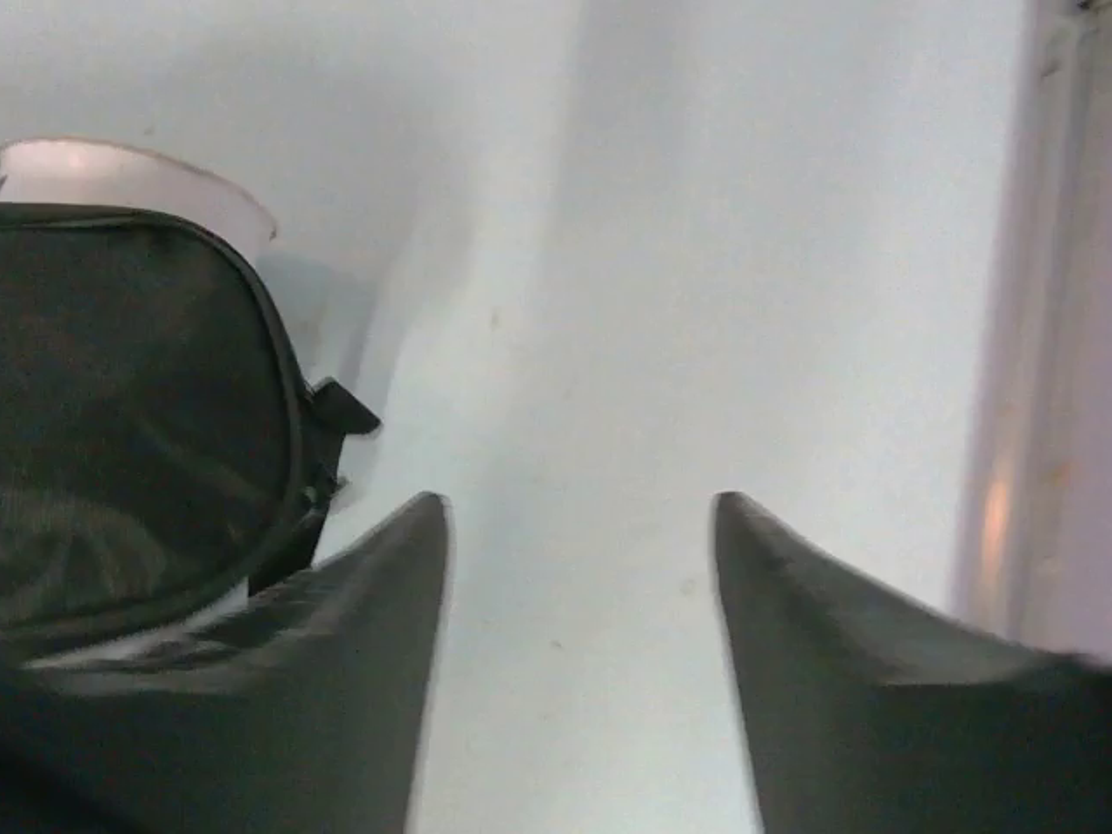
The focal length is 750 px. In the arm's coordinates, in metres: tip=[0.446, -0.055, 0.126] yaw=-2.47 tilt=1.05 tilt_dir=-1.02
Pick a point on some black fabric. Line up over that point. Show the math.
Black fabric: pixel (91, 400)
Spot straight below the gripper: (516, 520)
Offset right in the picture ~ -0.103 m
Offset up in the picture ~ 0.025 m
Picture right, in the arm's axes = (cos(yaw), sin(yaw)) = (cos(-2.47), sin(-2.47)) = (-0.783, -0.622)
Picture up, in the arm's axes = (-sin(yaw), cos(yaw)) = (0.622, -0.783)
Move = offset right * picture right + offset up * picture up = -0.103 * (-0.783, -0.622) + 0.025 * (0.622, -0.783) = (0.096, 0.044) m
Target = tip + move = (0.446, -0.055) + (0.096, 0.044) = (0.542, -0.011) m
Length of the move = sqrt(0.096**2 + 0.044**2) = 0.106 m
Lined up already (within 0.02 m)? 0.106 >= 0.02, so no
